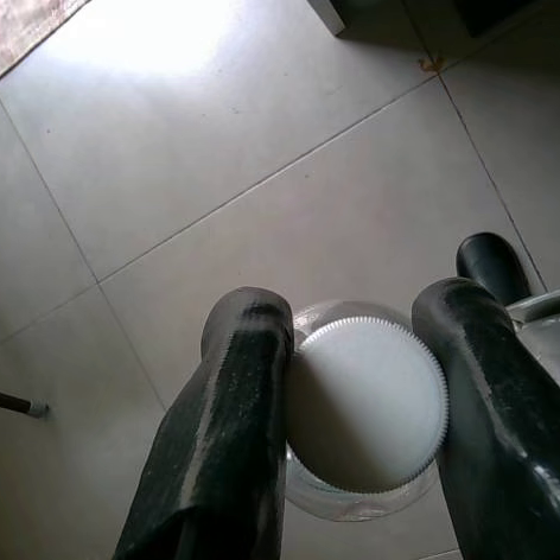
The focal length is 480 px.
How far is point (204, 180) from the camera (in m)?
0.681
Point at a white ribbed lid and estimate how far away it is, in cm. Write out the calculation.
Position in the image: (366, 388)
Opposite edges: (366, 317), (366, 491)
Size in pixels = 491 − 317 = 174 px
Actual size ≈ 2.7 cm
Depth = focal length × actual size ÷ size in pixels = 480 × 2.7 ÷ 174 = 7.4 cm
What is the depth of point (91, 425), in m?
0.831
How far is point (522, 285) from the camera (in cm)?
56.2
